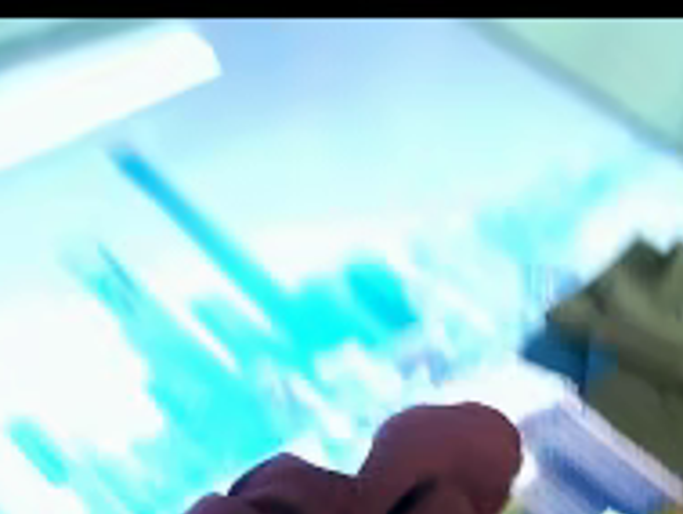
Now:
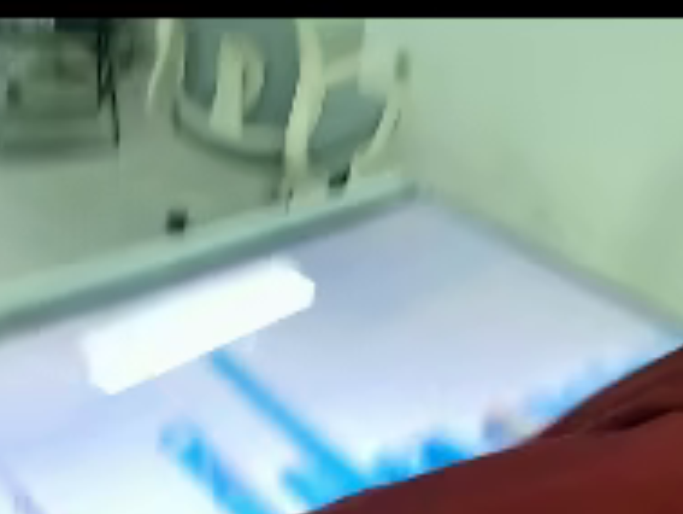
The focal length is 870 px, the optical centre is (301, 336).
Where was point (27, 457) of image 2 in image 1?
out of view
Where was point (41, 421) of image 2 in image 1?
out of view
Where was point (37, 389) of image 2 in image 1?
out of view
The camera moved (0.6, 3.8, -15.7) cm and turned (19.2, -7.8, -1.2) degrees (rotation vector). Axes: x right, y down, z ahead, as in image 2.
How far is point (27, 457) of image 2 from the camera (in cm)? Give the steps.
Match in image 1: out of view, so can't triangulate
Depth ≈ 78.6 cm
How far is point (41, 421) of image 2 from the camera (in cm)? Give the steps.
Match in image 1: out of view, so can't triangulate
Depth ≈ 81.9 cm
